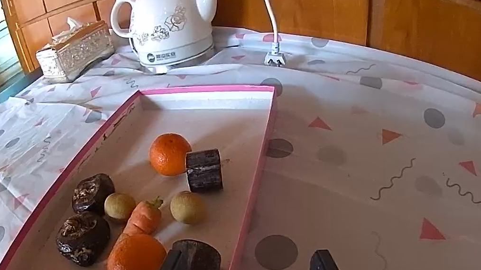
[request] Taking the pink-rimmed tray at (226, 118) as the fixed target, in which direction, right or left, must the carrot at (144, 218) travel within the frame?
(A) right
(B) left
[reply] (A) right
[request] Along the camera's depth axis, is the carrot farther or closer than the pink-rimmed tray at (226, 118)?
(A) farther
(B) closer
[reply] (B) closer
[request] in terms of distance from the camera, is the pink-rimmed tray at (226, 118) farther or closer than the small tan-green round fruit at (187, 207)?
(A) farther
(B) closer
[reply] (A) farther
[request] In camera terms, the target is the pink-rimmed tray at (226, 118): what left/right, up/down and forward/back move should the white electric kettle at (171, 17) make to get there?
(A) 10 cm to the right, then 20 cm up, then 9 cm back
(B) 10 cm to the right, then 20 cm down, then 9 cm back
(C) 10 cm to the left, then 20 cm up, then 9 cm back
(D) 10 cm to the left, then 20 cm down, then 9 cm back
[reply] (B) 10 cm to the right, then 20 cm down, then 9 cm back
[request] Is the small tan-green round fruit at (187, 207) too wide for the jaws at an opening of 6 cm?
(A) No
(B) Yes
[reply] (A) No
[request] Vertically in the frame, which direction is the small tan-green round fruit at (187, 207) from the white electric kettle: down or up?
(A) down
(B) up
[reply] (A) down
